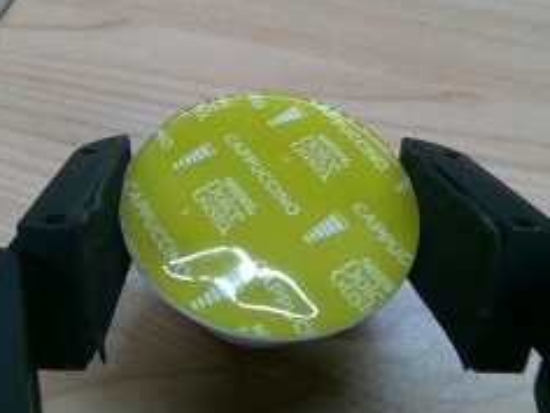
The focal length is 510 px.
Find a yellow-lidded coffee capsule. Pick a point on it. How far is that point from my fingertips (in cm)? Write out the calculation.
Where the fingertips would meet: pixel (262, 187), depth ≈ 11.2 cm
Yellow-lidded coffee capsule: pixel (269, 213), depth ≈ 7.7 cm
Ahead = object depth - fingertip depth = 7.7 - 11.2 = -3.5 cm
Right of the fingertips ≈ -0.2 cm
Down from the fingertips ≈ 0.2 cm
Distance = √(ahead² + right² + down²) = √((-3.5)² + (-0.2)² + 0.2²) = 3.5 cm
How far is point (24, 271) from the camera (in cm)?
7.0
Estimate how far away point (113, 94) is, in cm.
15.3
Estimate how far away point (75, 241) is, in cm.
6.8
